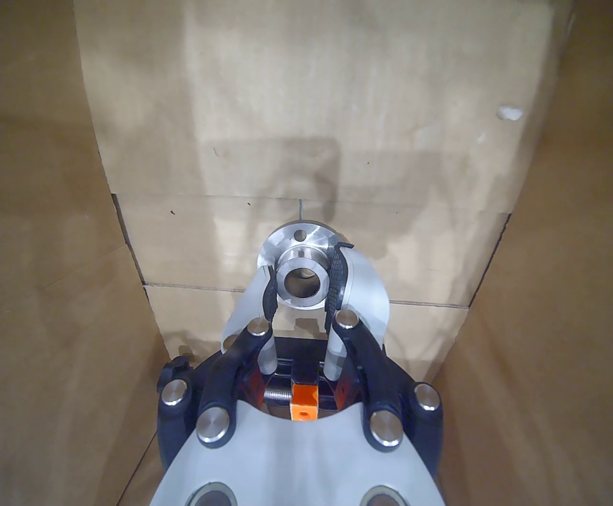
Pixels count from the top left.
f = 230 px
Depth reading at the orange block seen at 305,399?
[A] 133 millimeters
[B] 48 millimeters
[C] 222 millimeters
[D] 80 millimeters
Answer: [A] 133 millimeters
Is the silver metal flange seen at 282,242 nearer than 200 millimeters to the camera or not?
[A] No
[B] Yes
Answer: [B] Yes
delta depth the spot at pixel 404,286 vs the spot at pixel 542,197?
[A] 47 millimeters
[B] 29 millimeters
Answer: [A] 47 millimeters
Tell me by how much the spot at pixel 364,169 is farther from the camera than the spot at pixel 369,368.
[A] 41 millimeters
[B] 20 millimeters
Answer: [A] 41 millimeters
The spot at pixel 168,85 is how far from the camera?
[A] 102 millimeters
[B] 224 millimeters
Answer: [A] 102 millimeters
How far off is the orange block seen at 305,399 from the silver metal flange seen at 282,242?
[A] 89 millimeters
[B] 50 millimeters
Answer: [A] 89 millimeters
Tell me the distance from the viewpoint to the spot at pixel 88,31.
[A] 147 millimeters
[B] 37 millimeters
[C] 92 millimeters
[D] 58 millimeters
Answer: [C] 92 millimeters
